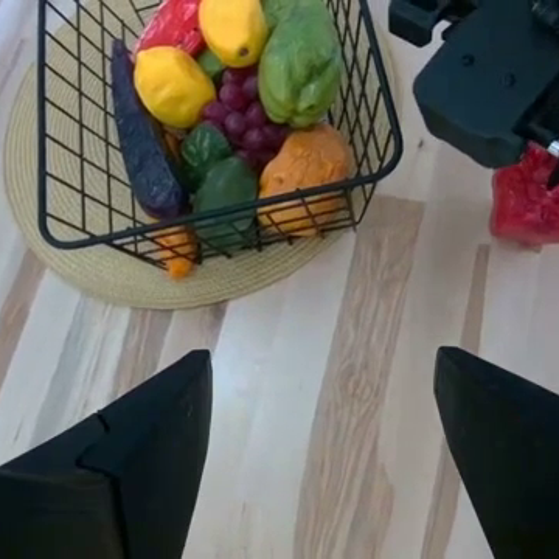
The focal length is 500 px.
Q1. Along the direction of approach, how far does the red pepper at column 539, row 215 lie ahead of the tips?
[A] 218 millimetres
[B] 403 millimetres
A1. [A]

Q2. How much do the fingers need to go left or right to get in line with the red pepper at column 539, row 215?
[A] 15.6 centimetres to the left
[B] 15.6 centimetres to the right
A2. [B]

